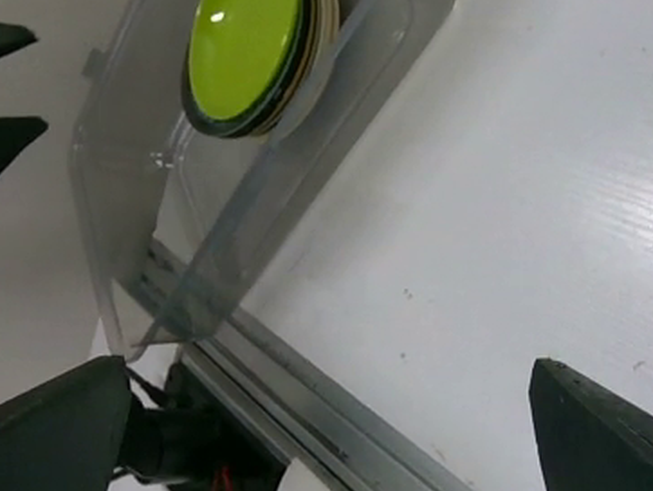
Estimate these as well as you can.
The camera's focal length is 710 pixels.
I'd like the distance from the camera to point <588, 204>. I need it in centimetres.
37.0 centimetres
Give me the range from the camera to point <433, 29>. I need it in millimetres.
479 millimetres
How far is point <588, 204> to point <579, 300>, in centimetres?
5.1 centimetres
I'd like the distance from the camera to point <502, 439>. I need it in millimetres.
388 millimetres
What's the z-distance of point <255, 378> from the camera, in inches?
23.1 inches
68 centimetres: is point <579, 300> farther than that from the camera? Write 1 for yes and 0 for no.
0
